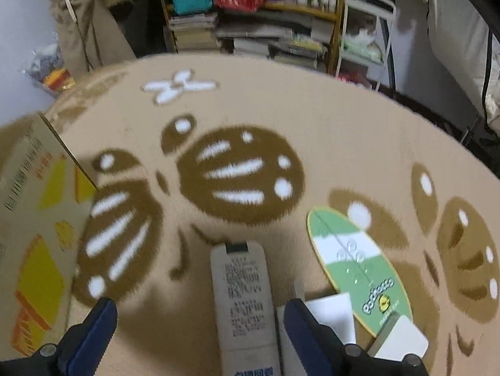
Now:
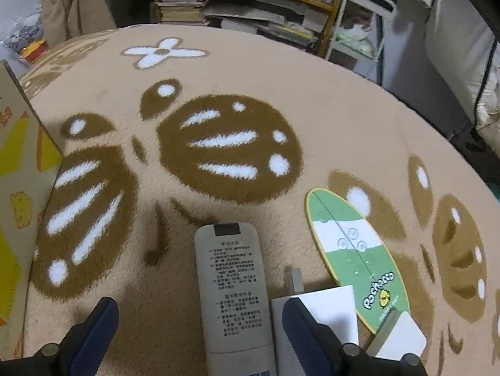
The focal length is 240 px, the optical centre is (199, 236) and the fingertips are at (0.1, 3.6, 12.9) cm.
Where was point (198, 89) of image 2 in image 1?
[211, 121]
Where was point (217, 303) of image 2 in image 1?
[228, 309]
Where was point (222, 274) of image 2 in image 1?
[232, 285]
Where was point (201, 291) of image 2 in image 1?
[215, 300]
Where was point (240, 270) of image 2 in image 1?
[247, 281]
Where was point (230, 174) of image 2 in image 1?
[240, 200]
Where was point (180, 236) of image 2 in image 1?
[198, 255]
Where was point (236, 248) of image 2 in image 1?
[244, 263]
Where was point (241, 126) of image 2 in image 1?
[249, 155]
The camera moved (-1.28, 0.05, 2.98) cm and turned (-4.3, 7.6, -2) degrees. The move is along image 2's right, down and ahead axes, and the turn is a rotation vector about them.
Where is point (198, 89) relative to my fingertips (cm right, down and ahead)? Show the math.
In image 1: (211, 121)
Lens distortion: too large to triangulate
Estimated depth ≈ 19.7 cm
Right of the camera ≈ -0.1 cm
Down from the camera ≈ -14.0 cm
From the fingertips = (right, down, depth) - fingertips = (-0.1, -14.0, 19.7) - (0.1, 3.6, 12.9) = (-0.2, -17.6, 6.8) cm
Is that point where the fingertips would close? no
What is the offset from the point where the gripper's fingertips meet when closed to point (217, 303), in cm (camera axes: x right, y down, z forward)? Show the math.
In image 1: (228, 309)
Lens distortion: small
Corrected for the turn = (228, 309) rotated by (4.3, -7.6, 2) degrees = (194, 290)
Disparity in x = 194 - 217 = -23 px
Pixels from centre = 194 - 199 = -5 px
Depth = (focal length · move right - pixels from centre · move ahead) / disparity = (240 · (-1.28) - (-5) · 2.98) / (-23) = (-307.2 - (-14.9)) / (-23) = -292.3 / (-23) = 12.7 cm
Right of the camera = (x - centre x) · depth / focal length = (217 - 199) · 12.7 / 240 = 1.0 cm
Down from the camera = (y - centre y) · depth / focal length = (303 - 236) · 12.7 / 240 = 3.5 cm
From the fingertips = (right, down, depth) - fingertips = (1.0, 3.5, 12.7) - (0.1, 3.6, 12.9) = (0.9, -0.1, -0.2) cm
Is that point where the fingertips would close? yes
